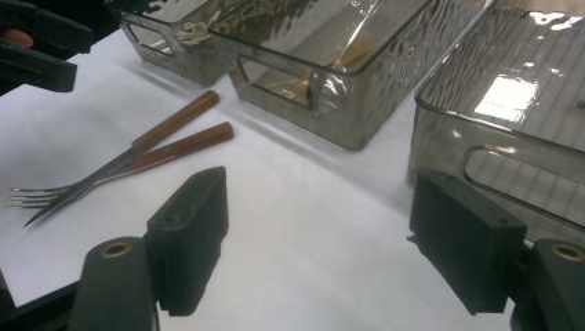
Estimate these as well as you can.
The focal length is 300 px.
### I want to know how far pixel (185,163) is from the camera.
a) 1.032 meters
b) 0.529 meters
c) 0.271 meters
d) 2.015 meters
c)

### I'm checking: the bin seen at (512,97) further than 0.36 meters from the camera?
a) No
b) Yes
a)

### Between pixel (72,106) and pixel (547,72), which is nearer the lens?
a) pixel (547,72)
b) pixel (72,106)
a)

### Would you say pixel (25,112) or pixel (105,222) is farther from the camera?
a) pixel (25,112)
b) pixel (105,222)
a)

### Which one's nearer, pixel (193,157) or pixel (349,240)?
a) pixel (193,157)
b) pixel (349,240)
b)

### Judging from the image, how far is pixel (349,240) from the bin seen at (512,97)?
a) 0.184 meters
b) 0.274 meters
a)

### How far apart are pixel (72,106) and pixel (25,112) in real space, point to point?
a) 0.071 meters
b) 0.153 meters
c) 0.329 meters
a)

